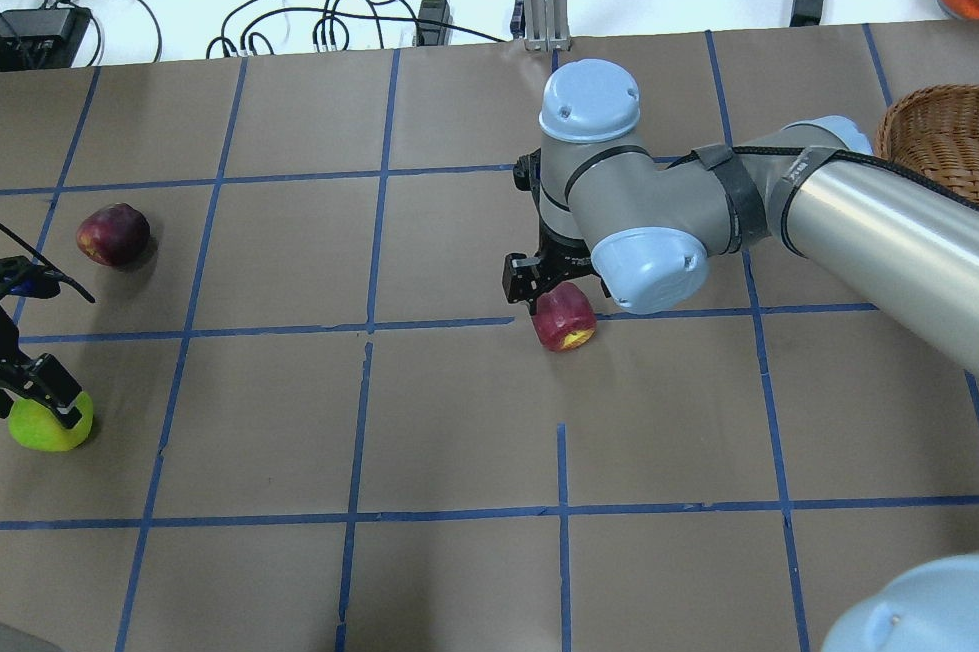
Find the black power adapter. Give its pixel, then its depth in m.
(808, 1), 1.156 m
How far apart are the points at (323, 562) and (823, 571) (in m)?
0.544
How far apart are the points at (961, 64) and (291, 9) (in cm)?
109.5
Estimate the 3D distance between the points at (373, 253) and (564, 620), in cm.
52.1
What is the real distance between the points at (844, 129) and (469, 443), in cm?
52.4
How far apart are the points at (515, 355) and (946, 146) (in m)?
0.645
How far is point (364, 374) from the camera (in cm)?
86.7
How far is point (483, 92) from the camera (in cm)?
104.3
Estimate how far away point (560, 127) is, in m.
0.528
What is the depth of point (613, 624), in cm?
73.3
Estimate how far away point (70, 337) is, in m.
0.908
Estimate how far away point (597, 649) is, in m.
0.722
